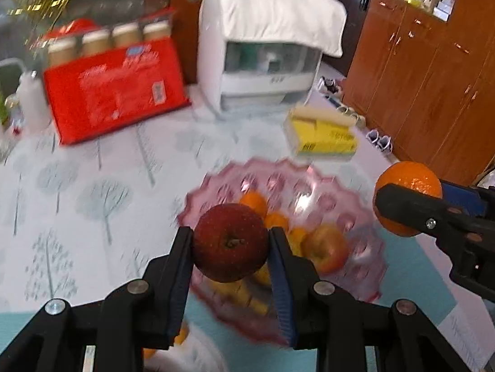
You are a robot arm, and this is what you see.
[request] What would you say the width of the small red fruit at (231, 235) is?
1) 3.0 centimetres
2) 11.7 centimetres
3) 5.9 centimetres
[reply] 1
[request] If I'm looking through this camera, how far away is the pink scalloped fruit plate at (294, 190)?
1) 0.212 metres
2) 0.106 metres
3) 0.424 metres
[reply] 3
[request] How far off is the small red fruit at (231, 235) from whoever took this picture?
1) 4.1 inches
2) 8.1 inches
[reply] 1
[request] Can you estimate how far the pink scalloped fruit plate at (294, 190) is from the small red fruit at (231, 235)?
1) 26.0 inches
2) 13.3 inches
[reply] 2
